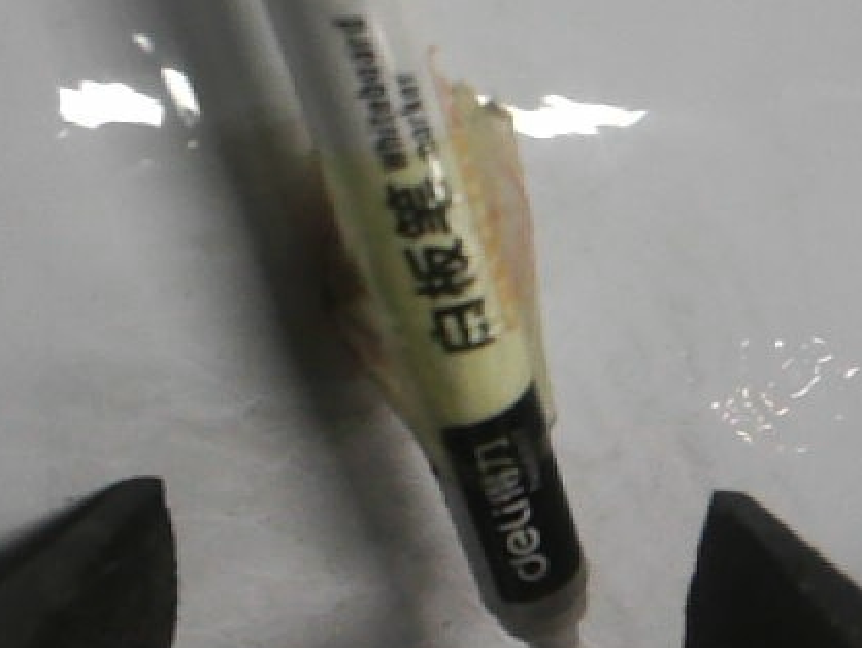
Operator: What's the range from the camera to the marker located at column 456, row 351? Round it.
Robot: Approx. 11 centimetres
